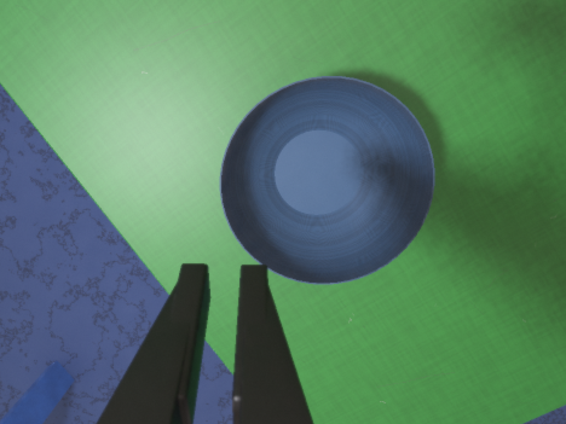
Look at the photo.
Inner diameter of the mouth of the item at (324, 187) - 135 millimetres
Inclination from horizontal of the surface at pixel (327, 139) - 0°
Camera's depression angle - 75°
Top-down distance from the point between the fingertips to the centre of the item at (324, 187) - 46 millimetres
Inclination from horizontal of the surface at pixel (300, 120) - 35°
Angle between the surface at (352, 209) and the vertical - 57°
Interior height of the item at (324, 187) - 53 millimetres
